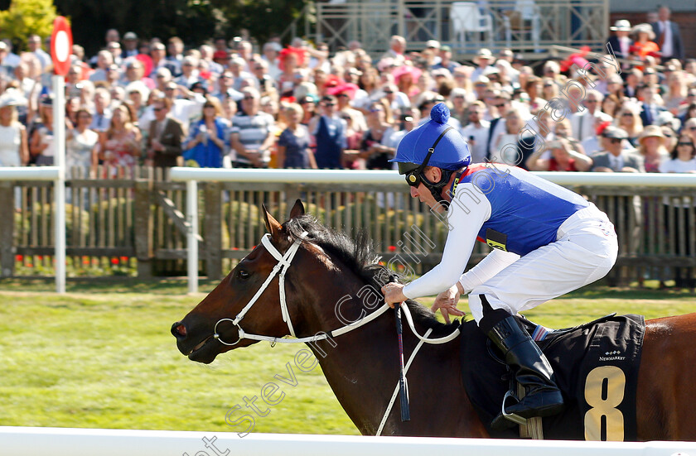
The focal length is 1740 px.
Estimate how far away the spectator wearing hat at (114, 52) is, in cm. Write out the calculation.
Edges: (108, 42), (121, 64)
Real size: about 36.2 cm
Size in the image = sqrt((121 - 108)^2 + (64 - 42)^2) = 26 px
Distance from the camera = focal length * real size / size in the image = 1740 * 36.2 / 26 = 2422.6 cm
